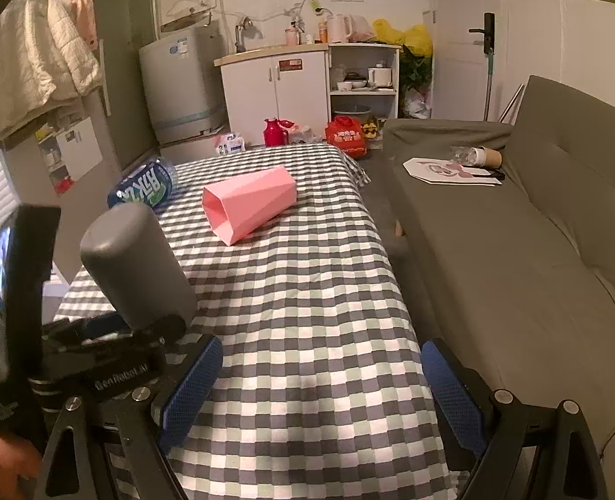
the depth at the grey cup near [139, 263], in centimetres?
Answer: Roughly 15.8 centimetres
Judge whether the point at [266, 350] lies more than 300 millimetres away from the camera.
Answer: Nope
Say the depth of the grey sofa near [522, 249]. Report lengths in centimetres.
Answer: Roughly 51.7 centimetres
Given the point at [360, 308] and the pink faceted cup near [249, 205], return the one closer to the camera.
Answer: The point at [360, 308]
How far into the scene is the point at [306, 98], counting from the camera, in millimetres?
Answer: Roughly 1629 millimetres
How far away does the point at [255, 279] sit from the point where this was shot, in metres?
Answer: Roughly 0.245 metres
